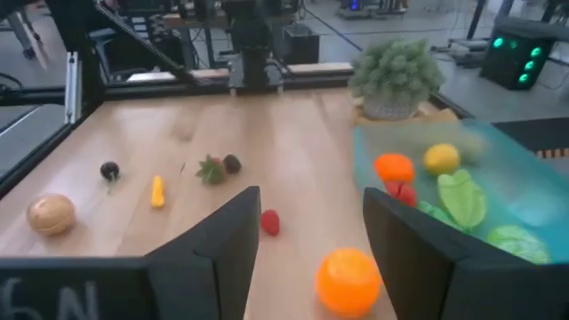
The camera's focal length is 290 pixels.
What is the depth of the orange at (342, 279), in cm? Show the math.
True span ≈ 5.3 cm
Opposite edges: (318, 268), (377, 297)
Span in the image = √((377 − 318)² + (297 − 268)²) = 66 px
Distance = focal length × true span / span in the image = 290 × 5.3 / 66 = 23.3 cm
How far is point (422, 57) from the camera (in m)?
0.44
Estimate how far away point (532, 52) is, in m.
2.84
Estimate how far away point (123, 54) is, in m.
2.00
